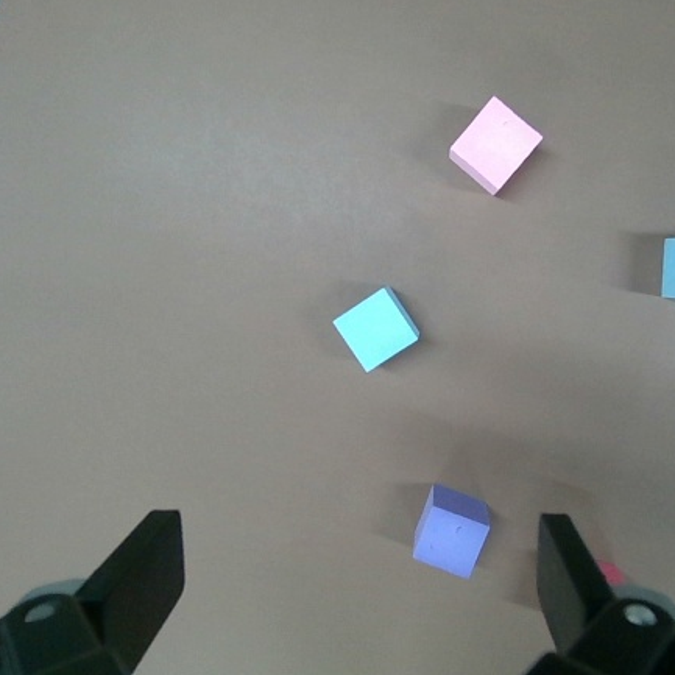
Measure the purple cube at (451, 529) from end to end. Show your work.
Actual span ≈ 7.6 cm
Opposite edges: (437, 566), (465, 495)
Span in pixels = √((465 - 437)² + (566 - 495)²) = 76 px
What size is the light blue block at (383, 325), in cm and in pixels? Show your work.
Actual span ≈ 6.3 cm
Opposite edges: (351, 347), (405, 310)
Span in pixels = √((405 - 351)² + (347 - 310)²) = 65 px
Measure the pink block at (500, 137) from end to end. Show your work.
Actual span ≈ 6.7 cm
Opposite edges: (469, 174), (518, 117)
Span in pixels = √((518 - 469)² + (174 - 117)²) = 75 px
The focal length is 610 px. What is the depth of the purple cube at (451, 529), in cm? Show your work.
Depth = focal length × actual span / span in pixels = 610 × 7.6 / 76 = 61.0 cm
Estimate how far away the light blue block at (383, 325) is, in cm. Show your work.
Depth = focal length × actual span / span in pixels = 610 × 6.3 / 65 = 59.1 cm
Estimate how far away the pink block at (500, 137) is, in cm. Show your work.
Depth = focal length × actual span / span in pixels = 610 × 6.7 / 75 = 54.5 cm
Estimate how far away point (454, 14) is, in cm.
60.9
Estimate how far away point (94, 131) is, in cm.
64.5
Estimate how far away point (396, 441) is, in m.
0.65
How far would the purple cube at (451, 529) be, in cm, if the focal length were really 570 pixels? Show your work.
Depth = focal length × actual span / span in pixels = 570 × 7.6 / 76 = 57.0 cm
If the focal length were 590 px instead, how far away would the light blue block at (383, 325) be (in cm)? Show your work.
Depth = focal length × actual span / span in pixels = 590 × 6.3 / 65 = 57.2 cm
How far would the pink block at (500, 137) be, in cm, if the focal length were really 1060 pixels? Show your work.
Depth = focal length × actual span / span in pixels = 1060 × 6.7 / 75 = 94.7 cm
